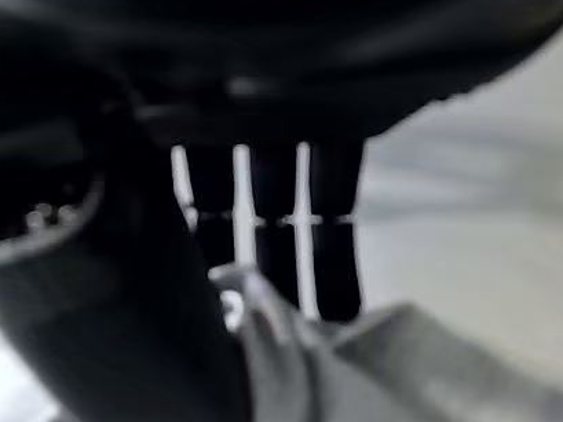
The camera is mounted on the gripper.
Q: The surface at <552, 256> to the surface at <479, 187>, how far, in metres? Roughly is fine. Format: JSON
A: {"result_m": 0.11}
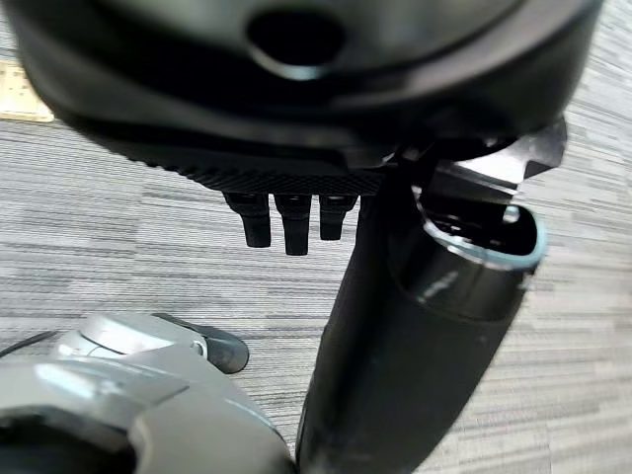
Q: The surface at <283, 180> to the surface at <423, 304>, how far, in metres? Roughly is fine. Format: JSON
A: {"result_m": 0.05}
